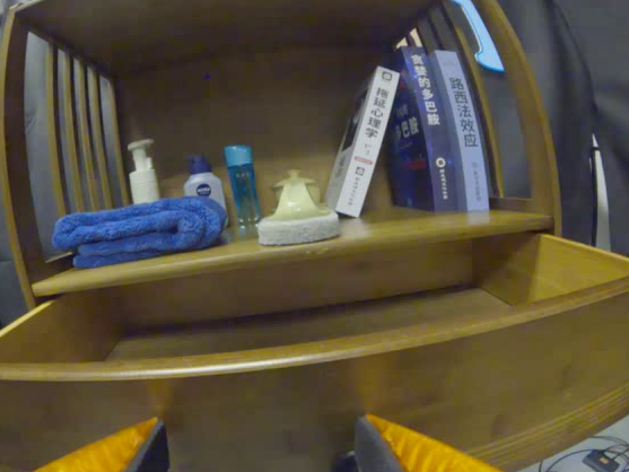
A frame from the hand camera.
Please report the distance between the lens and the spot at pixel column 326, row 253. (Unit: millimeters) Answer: About 307 mm.
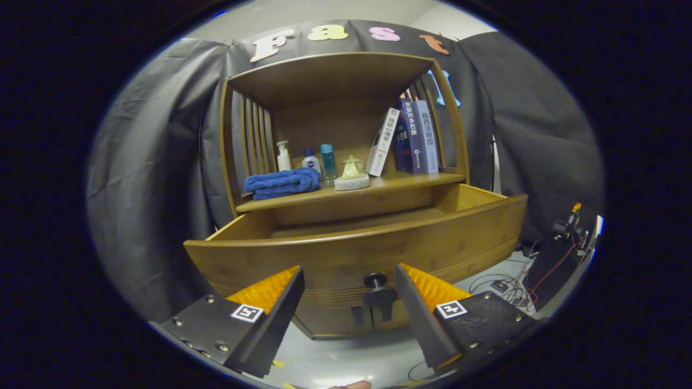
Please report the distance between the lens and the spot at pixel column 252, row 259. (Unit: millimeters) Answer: About 169 mm.
